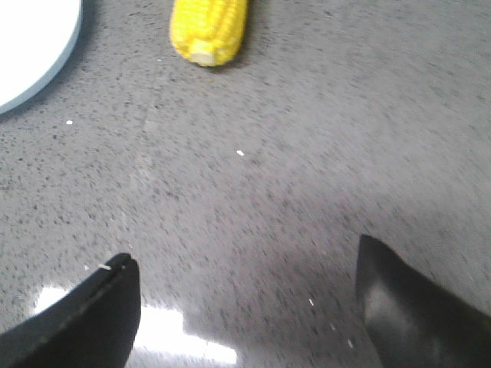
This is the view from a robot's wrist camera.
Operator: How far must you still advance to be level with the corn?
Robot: About 16.7 cm.
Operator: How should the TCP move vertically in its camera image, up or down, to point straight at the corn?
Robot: Up.
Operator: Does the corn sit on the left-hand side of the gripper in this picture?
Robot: Yes.
